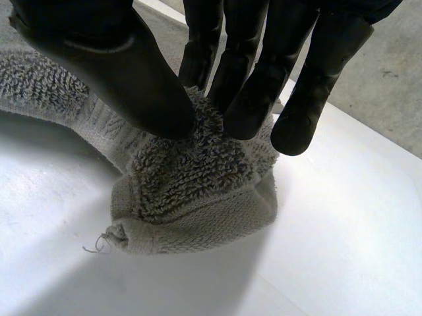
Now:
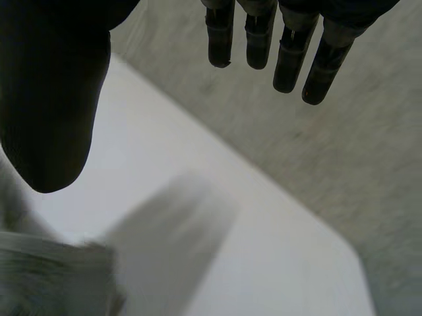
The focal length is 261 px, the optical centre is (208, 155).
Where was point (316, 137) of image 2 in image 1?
[407, 72]
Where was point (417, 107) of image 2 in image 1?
out of view
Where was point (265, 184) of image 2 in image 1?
[356, 122]
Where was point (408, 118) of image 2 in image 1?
out of view
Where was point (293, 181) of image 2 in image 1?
[383, 119]
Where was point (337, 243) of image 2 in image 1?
out of view
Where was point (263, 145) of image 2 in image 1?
[350, 89]
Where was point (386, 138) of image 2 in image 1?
out of view
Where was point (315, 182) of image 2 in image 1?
[407, 116]
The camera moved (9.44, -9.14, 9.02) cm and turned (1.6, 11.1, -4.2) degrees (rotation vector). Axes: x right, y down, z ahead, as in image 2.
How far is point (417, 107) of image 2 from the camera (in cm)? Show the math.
Match in image 1: out of view, so can't triangulate
Depth by eye ≈ 42.6 cm
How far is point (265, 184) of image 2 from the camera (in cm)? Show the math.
Match in image 1: (356, 122)
Lens distortion: small
Without the rotation = (356, 122) rotated by (-1.6, -11.1, 4.2) degrees = (296, 140)
Disparity in y = 140 - 184 = -44 px
Pixels from centre = 140 - 155 = -15 px
Depth = (focal length * move down - pixels from centre * move ahead) / disparity = (261 * (-9.14) - (-15) * 9.02) / (-44) = (-2385.54 - (-135.3)) / (-44) = -2250.24 / (-44) = 51.1 cm
